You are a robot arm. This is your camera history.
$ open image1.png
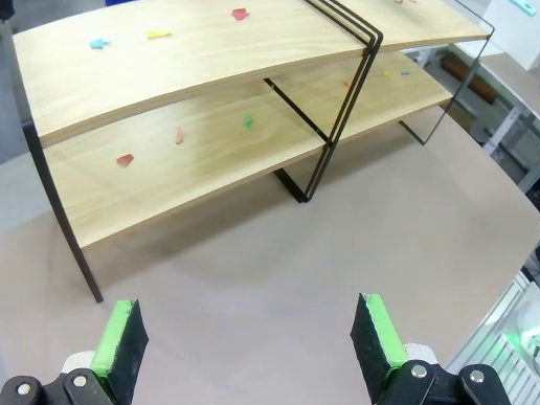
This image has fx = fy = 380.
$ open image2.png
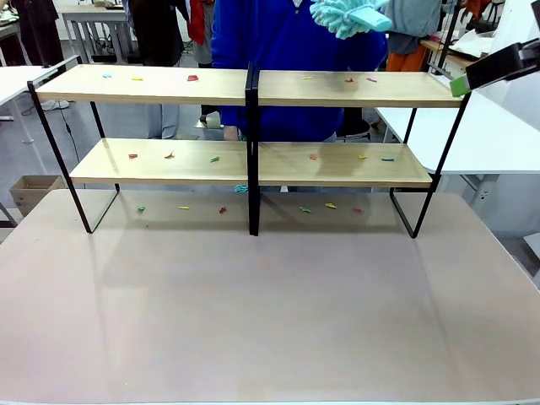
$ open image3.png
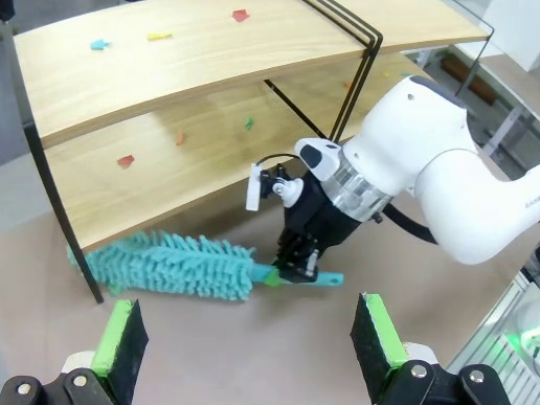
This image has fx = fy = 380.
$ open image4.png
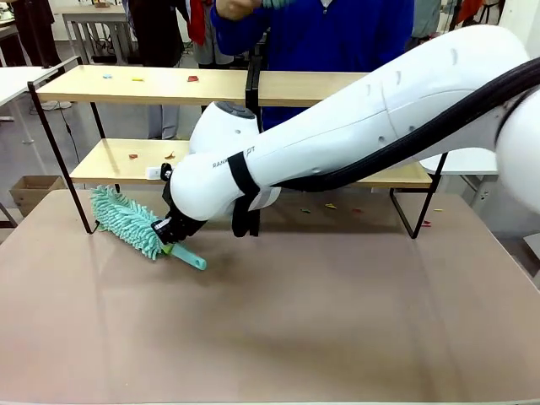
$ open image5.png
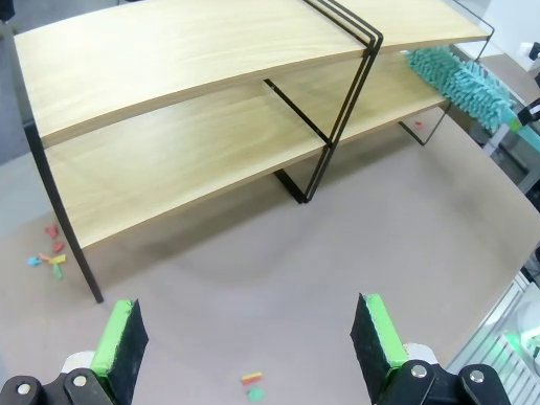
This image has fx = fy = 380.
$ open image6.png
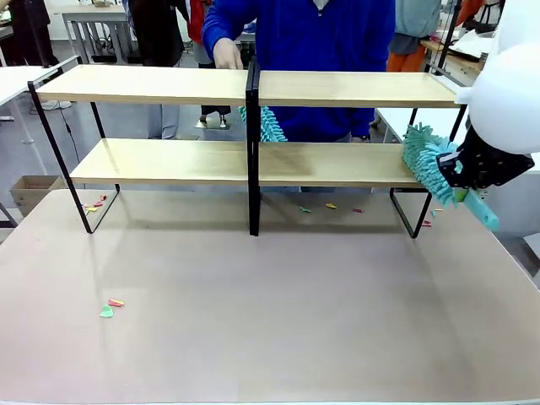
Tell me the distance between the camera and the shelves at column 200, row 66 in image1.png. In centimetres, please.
35.4 cm.
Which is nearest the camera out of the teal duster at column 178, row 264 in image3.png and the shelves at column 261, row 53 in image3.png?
The shelves are nearer the lens.
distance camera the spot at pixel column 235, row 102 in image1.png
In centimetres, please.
The spot at pixel column 235, row 102 in image1.png sits about 61.1 cm away.
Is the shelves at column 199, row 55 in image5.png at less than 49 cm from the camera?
Yes.
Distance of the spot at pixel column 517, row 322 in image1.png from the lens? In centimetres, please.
Roughly 80.5 cm.
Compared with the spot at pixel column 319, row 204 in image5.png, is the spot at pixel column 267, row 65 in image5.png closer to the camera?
Yes.
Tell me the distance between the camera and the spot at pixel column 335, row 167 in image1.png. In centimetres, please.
79.4 cm, roughly.
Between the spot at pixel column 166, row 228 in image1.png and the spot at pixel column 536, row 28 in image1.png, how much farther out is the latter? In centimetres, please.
Estimated 92.4 cm.
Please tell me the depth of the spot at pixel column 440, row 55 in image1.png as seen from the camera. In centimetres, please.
I'd estimate 297.2 cm.
